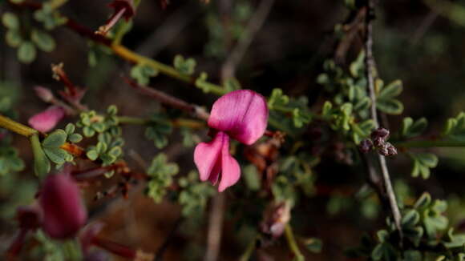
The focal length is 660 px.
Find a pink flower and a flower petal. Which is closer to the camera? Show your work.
Pink flower: at (227, 126), depth ~ 10.3 cm
Flower petal: at (62, 206), depth ~ 7.7 cm
Comparison: 7.7 < 10.3
Closer: flower petal
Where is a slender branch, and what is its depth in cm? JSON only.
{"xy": [170, 100], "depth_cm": 11.9}
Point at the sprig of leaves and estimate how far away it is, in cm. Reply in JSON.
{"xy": [160, 176], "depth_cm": 11.7}
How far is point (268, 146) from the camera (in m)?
0.130
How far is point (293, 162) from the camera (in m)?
0.128
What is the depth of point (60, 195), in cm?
7.7
